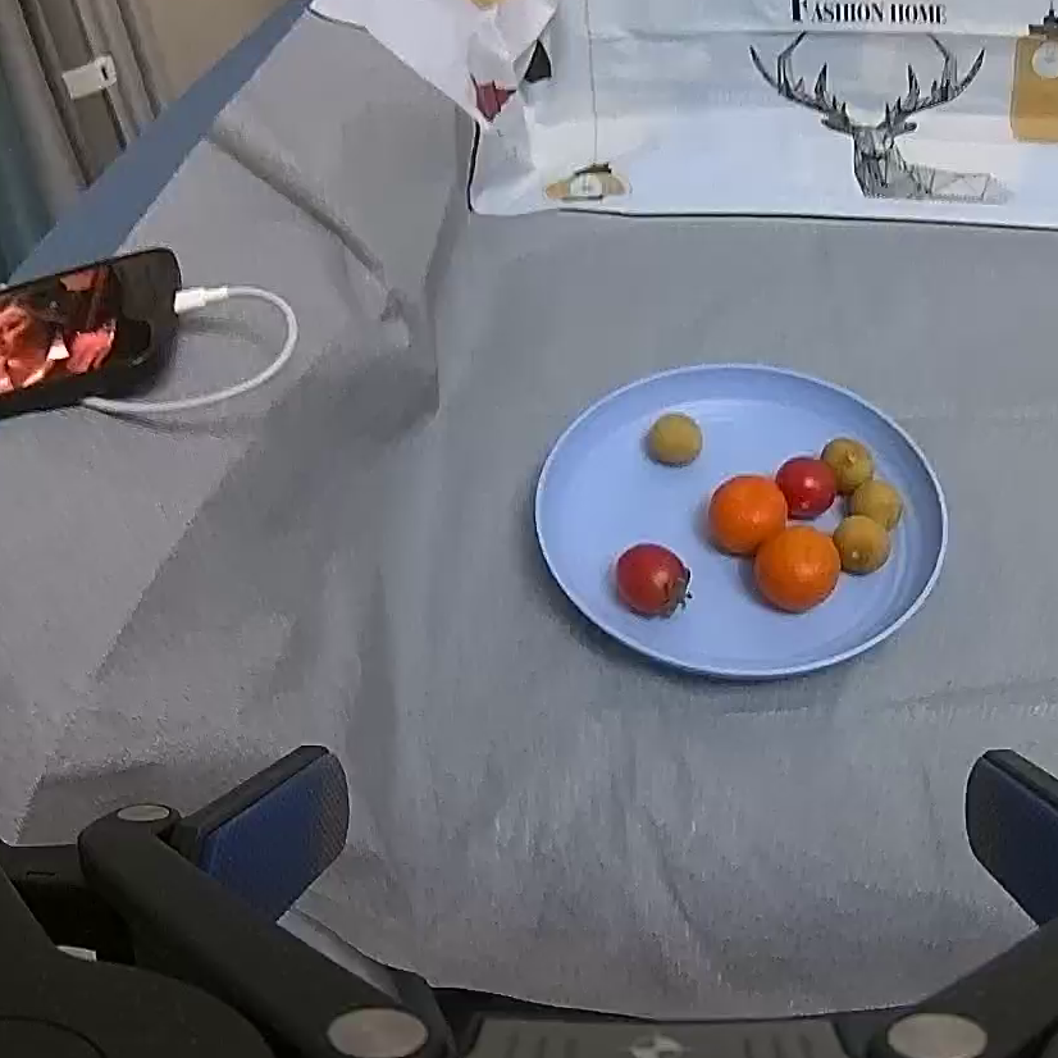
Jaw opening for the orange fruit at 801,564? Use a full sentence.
The span of the orange fruit at 801,564 from edge to edge is 3.7cm.
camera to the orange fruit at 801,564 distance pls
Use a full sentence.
Looking through the camera, the orange fruit at 801,564 is about 41.2cm away.
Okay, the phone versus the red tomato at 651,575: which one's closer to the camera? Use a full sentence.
Of the two, the phone and the red tomato at 651,575, the one nearest the camera is the phone.
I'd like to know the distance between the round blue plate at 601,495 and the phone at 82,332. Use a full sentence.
Between the round blue plate at 601,495 and the phone at 82,332, the distance is 25.4cm.
